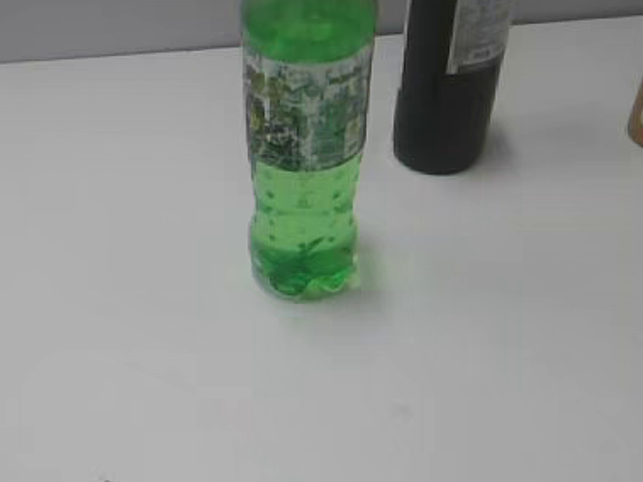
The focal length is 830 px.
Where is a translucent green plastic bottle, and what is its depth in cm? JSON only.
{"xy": [307, 14], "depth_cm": 35.4}
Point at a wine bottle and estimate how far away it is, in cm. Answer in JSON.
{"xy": [458, 2], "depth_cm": 45.7}
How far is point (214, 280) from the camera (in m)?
0.502
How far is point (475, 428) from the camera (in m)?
0.418
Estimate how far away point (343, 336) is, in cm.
46.5
